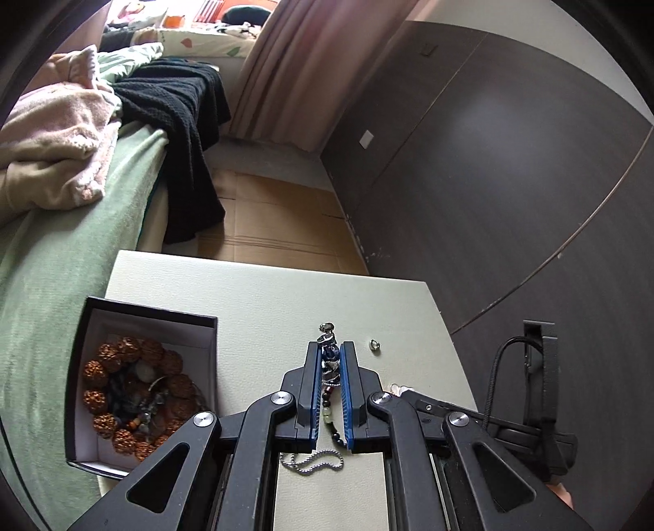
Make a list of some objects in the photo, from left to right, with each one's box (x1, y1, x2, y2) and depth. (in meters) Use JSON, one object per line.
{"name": "black blanket", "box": [113, 58, 231, 243], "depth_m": 0.436}
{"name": "silver ball chain", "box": [280, 449, 344, 476], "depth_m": 0.164}

